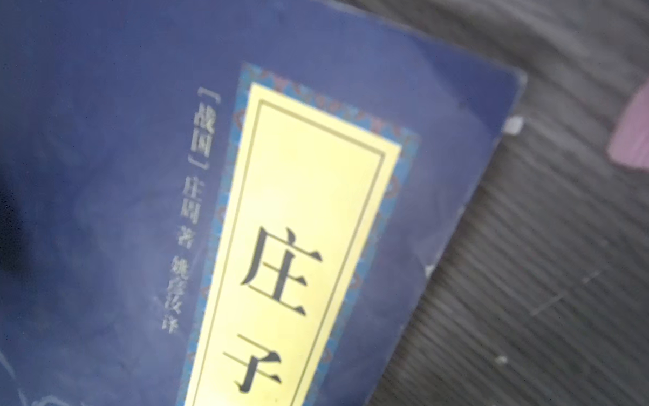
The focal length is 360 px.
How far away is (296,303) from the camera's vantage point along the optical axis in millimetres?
77

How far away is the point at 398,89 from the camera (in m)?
0.066

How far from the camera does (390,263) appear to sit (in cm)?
7.1

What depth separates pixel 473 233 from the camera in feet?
0.249

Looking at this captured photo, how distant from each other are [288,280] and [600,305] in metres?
0.064

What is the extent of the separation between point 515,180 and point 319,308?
0.047m

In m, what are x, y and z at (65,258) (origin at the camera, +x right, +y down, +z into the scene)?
(-0.064, 0.013, 0.090)

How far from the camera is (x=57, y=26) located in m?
0.078

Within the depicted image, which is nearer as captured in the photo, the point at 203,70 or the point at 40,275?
the point at 203,70

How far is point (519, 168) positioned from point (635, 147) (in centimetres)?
1.9

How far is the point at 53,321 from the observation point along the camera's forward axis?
0.312ft

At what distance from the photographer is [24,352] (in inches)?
3.96

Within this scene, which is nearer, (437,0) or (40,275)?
(437,0)

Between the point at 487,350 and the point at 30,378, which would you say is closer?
the point at 487,350

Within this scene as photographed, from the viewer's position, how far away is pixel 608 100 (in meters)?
0.066

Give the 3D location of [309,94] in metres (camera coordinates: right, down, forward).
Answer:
(-0.003, -0.018, 0.069)

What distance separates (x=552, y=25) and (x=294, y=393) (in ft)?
0.285

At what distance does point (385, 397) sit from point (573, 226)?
0.057 meters

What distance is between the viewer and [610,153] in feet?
0.220

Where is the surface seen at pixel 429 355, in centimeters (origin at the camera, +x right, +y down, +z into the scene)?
(2.5, 3.4, 8.3)
